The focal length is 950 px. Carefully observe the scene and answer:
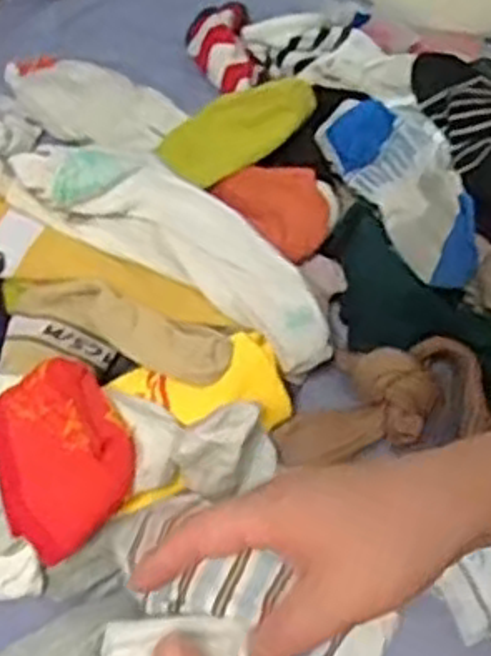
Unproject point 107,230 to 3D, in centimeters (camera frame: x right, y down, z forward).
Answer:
(-8.6, -6.1, 59.8)

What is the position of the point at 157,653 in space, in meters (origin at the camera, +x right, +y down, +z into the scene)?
(-0.035, 0.131, 0.379)

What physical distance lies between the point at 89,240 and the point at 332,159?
0.592 feet

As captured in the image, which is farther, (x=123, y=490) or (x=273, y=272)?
(x=273, y=272)

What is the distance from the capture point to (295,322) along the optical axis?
0.572 metres

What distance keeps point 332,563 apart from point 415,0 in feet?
1.935

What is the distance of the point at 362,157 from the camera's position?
642 mm

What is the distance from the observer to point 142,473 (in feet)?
1.664

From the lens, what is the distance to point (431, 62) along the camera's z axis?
663mm

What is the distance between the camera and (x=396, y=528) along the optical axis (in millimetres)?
390

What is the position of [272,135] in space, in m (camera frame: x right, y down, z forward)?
(0.018, -0.133, 0.664)

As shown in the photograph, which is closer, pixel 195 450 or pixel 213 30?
pixel 195 450

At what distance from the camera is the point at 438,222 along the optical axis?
0.580m

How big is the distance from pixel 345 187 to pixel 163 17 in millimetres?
281

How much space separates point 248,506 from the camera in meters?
0.403

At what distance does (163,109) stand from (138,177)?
17.2 cm

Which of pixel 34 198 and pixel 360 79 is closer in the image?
pixel 34 198

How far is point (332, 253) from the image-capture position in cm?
65.0

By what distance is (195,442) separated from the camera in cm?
48.0

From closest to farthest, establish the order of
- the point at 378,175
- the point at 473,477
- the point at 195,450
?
the point at 473,477, the point at 195,450, the point at 378,175

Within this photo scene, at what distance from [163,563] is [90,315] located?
0.197 metres

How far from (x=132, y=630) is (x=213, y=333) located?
0.670 ft

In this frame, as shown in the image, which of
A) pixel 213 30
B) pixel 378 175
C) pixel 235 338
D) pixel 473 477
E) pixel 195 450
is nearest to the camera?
pixel 473 477
